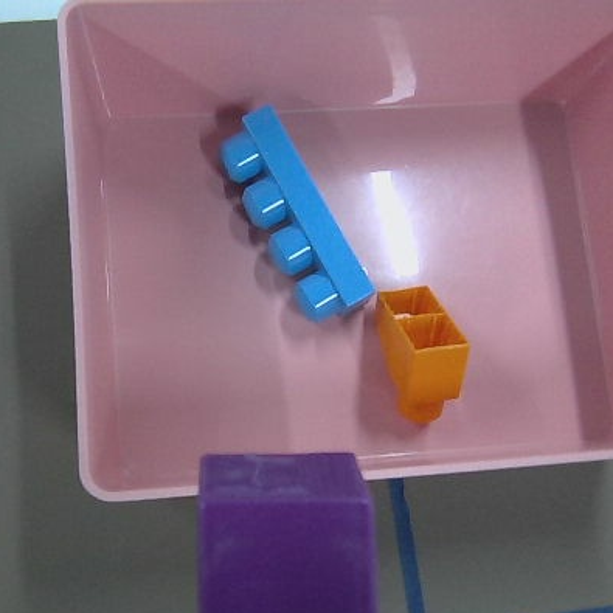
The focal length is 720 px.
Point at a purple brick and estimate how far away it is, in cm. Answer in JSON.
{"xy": [290, 590], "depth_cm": 13.0}
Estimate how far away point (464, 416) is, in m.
0.436
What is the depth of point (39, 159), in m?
0.440
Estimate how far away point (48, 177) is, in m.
0.439
